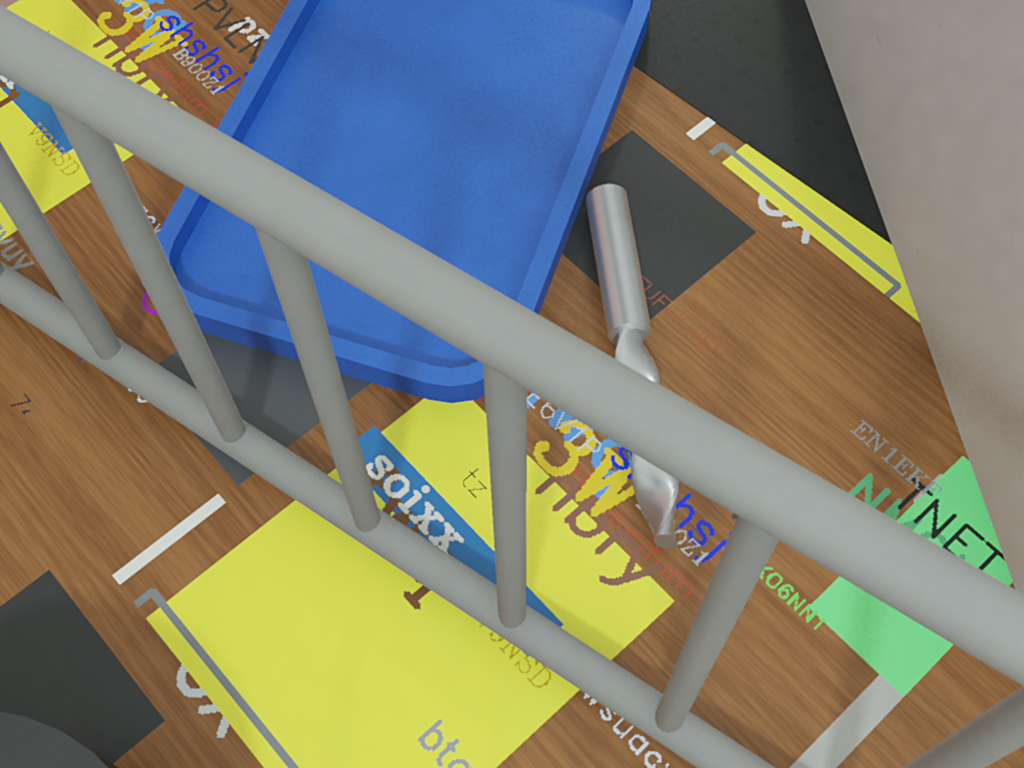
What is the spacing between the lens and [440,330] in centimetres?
18.4

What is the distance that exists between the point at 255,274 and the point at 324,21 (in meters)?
0.10

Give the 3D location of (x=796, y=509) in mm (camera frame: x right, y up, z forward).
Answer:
(38, -17, 166)

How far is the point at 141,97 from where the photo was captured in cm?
20.0

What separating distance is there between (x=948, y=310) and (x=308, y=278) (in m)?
0.20

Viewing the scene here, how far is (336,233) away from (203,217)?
203 millimetres

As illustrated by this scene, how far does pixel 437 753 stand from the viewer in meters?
0.31

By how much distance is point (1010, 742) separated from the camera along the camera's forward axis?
7.15 inches

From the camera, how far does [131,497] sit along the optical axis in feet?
1.11

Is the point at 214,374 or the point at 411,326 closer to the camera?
the point at 214,374

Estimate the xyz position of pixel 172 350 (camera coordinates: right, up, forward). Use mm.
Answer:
(-99, 10, 359)

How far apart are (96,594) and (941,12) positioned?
0.27m

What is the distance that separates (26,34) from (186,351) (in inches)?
3.80

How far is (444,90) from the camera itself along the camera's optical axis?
0.40 m

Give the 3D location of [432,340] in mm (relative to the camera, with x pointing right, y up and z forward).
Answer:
(-23, 13, 356)

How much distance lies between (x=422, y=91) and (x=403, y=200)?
4.3 cm

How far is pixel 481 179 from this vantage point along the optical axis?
0.38 m

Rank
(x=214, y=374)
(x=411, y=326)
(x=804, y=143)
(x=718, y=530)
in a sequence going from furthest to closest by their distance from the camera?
(x=804, y=143) → (x=411, y=326) → (x=718, y=530) → (x=214, y=374)

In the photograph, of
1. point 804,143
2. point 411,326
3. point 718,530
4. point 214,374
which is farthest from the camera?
point 804,143

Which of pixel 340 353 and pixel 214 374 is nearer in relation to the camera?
pixel 214 374

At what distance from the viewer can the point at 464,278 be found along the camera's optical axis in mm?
184

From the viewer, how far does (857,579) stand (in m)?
0.17

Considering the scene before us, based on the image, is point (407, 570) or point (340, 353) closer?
point (407, 570)
